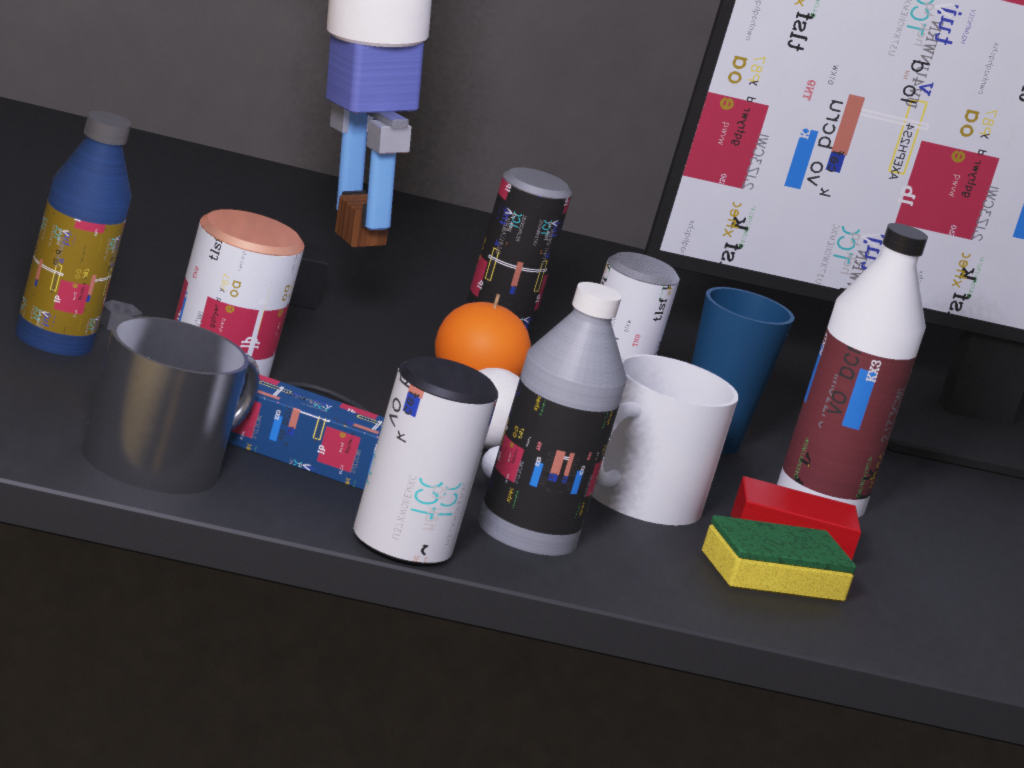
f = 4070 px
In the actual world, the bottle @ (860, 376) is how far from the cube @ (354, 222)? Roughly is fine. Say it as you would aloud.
Thirty-eight centimetres
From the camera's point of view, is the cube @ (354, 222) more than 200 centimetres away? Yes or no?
Yes
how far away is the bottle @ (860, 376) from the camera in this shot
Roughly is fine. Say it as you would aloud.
Two hundred eighty-eight centimetres
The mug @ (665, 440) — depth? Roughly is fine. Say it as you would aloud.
Two hundred seventy-eight centimetres
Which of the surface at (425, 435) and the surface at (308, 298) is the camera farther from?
The surface at (308, 298)
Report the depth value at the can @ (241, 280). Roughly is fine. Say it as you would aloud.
Two hundred seventy-eight centimetres
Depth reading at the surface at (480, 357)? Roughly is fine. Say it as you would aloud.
Two hundred ninety-one centimetres
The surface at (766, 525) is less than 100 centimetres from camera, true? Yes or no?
No
